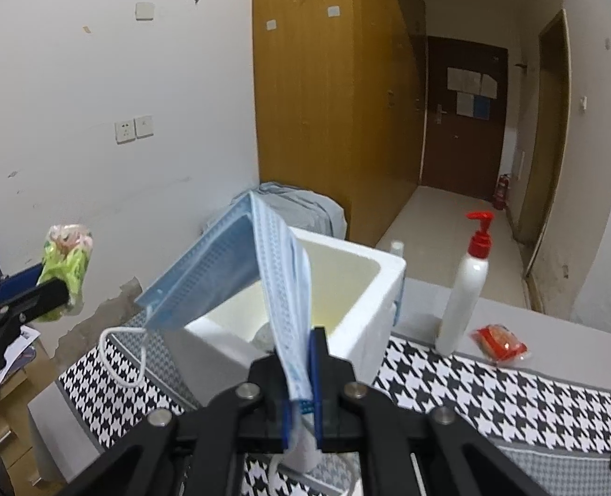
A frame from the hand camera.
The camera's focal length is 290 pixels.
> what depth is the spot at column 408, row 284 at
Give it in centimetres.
49.3 centimetres, roughly.
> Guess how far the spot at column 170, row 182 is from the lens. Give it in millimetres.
That's 1154 millimetres.
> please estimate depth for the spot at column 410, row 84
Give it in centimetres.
Roughly 221.4 centimetres from the viewpoint.
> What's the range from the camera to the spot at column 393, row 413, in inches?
Depth: 2.6 inches.
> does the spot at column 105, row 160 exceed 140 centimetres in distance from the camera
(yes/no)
no
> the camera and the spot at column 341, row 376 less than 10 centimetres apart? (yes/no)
yes
